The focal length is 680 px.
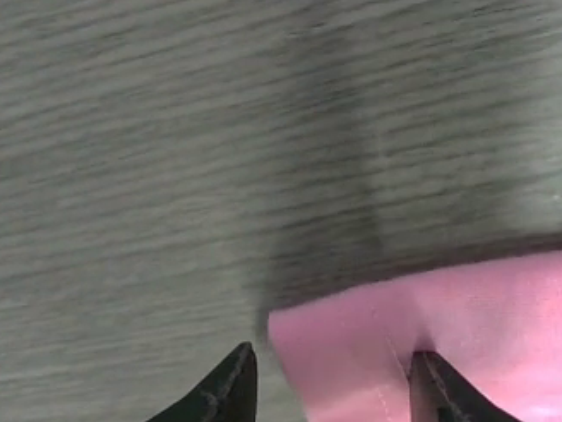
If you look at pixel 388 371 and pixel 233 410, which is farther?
pixel 388 371

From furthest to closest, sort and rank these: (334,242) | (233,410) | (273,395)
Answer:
(273,395), (334,242), (233,410)

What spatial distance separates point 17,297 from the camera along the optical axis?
16.7 cm

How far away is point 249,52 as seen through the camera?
0.427 feet

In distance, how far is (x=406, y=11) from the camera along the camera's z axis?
0.395ft

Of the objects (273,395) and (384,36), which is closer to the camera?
(384,36)

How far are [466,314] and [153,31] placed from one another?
0.083 meters

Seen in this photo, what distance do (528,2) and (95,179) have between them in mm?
93

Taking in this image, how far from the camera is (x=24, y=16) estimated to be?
0.451 ft

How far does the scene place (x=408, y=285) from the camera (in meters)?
0.140

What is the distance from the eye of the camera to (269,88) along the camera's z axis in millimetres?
132

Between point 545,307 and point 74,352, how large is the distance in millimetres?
113

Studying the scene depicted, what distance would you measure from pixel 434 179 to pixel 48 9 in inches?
3.16

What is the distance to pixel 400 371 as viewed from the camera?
0.481ft

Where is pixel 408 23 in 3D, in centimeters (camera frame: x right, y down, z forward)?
(2.3, -3.3, 12.1)

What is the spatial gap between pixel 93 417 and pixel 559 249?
0.411 ft

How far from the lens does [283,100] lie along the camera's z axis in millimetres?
132

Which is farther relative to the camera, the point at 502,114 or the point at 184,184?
the point at 184,184

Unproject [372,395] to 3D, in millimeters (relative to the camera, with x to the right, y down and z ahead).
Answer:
(21, 42, 151)

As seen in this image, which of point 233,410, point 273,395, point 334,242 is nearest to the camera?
point 233,410

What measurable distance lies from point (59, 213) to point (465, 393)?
0.317ft

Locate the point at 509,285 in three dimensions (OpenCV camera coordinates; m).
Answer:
(0.047, 0.015, 0.134)

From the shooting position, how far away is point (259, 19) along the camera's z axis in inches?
5.01
